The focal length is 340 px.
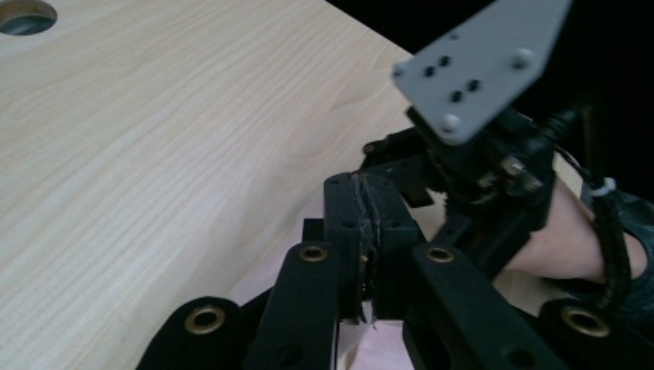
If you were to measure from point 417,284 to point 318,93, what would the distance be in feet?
0.95

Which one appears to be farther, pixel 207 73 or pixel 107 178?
pixel 207 73

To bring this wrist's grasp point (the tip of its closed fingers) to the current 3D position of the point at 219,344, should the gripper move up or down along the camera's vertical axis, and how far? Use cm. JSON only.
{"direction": "down", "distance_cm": 1.8}

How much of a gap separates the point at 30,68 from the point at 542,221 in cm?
37.5

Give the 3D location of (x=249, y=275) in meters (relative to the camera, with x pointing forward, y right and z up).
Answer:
(0.231, -0.054, -0.062)

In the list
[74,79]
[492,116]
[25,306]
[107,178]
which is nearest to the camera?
[492,116]

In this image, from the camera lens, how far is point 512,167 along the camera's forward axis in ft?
0.46

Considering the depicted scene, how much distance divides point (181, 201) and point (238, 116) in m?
0.09

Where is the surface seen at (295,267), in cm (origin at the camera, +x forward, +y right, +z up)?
(6.6, -0.6, -1.6)

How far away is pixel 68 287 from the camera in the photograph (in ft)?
0.66

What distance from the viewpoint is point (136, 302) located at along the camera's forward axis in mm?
206

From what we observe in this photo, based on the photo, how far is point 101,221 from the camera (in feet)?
0.73

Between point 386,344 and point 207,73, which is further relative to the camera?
point 207,73

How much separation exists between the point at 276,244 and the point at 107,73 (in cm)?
20.8

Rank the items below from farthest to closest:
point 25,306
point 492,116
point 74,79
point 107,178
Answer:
point 74,79 → point 107,178 → point 25,306 → point 492,116

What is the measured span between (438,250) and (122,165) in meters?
0.25

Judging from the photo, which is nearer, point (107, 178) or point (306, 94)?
point (107, 178)

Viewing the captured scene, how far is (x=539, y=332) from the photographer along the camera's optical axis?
5.9cm

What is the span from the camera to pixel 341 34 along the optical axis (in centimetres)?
39.0

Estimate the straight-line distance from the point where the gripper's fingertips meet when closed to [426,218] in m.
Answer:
0.19

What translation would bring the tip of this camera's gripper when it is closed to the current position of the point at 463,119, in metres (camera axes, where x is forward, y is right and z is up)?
(0.022, 0.046, 0.034)

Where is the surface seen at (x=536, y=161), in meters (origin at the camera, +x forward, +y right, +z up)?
(0.146, 0.092, 0.011)

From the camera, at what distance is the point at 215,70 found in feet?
1.03

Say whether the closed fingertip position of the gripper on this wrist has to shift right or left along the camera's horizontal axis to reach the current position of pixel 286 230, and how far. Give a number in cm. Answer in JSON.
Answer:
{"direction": "left", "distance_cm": 4.1}

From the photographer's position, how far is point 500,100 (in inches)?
5.08

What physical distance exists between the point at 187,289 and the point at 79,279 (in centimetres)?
6.3

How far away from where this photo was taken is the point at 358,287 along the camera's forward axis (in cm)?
8.1
